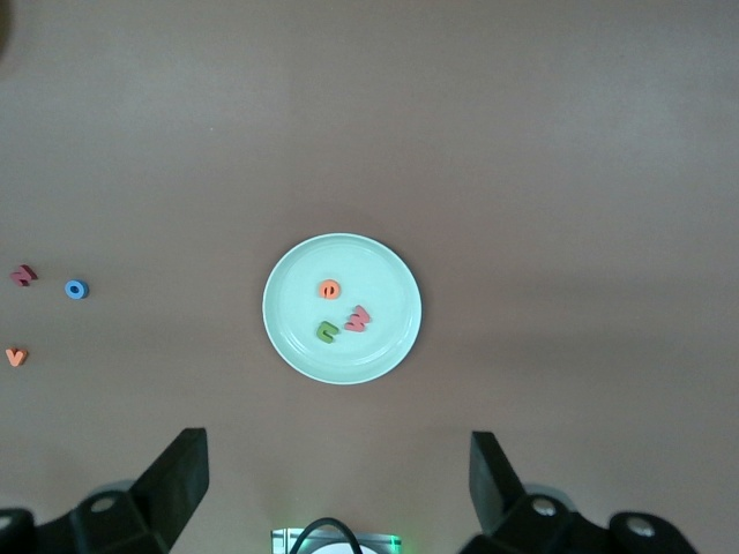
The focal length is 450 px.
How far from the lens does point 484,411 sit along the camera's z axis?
2.001 ft

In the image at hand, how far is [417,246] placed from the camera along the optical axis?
1.831 feet

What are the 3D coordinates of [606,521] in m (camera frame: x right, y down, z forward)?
(0.339, 0.351, 0.640)

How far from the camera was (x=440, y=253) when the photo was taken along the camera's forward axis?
0.56 m

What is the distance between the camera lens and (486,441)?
0.447 feet

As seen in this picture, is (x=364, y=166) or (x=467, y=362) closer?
(x=364, y=166)

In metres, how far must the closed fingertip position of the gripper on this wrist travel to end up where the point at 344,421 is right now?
0.48

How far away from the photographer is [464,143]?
527 millimetres

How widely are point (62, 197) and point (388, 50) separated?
43.9 cm

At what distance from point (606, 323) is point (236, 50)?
56.4 centimetres

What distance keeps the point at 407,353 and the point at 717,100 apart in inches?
18.34

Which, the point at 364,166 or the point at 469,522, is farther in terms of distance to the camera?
the point at 469,522

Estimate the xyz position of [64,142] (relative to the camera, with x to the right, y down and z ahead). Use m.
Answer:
(-0.376, -0.166, 0.539)

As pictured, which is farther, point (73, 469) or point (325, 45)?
point (73, 469)

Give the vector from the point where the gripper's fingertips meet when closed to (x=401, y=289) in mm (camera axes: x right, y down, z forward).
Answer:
(47, -47, 399)

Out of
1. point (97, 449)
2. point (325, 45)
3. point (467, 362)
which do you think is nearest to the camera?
point (325, 45)

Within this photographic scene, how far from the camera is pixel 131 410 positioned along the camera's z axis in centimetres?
62.6

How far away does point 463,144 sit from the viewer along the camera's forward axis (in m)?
0.53

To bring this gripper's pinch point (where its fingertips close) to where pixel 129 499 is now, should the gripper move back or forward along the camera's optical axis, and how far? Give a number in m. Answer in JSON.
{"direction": "back", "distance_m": 0.057}

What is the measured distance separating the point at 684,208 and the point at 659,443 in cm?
32.4

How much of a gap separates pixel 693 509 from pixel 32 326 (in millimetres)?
957

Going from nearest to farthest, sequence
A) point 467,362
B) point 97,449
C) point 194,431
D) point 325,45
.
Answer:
point 194,431, point 325,45, point 467,362, point 97,449

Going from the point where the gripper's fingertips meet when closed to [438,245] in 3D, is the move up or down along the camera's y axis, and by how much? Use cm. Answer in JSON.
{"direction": "up", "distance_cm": 10.2}

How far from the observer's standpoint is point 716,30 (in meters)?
0.49

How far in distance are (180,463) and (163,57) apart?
0.53 m

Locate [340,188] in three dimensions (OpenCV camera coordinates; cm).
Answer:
(-3.9, -11.0, 54.4)

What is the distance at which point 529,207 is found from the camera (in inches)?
21.37
